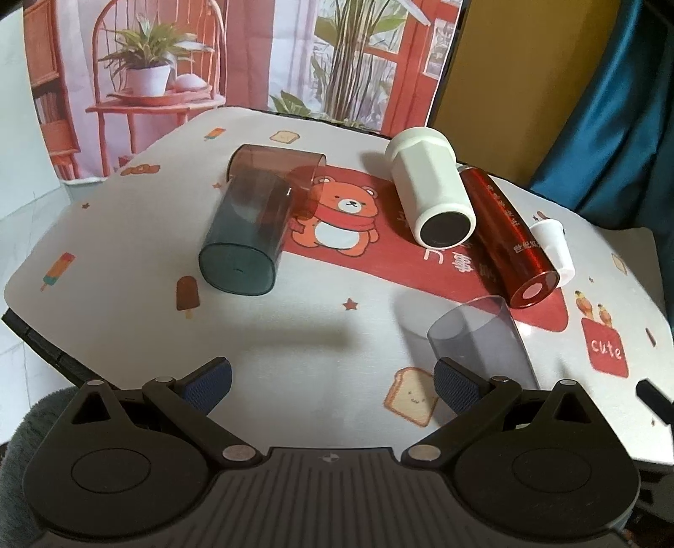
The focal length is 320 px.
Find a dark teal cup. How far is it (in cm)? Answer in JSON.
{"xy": [246, 240], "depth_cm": 22.0}
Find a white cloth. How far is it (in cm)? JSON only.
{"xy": [126, 236], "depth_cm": 28.0}
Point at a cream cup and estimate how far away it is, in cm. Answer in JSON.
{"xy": [434, 194], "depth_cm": 29.0}
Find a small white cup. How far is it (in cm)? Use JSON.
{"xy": [552, 248], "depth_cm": 30.1}
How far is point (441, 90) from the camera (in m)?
0.59
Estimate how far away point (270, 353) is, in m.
0.23
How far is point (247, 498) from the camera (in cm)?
4.6
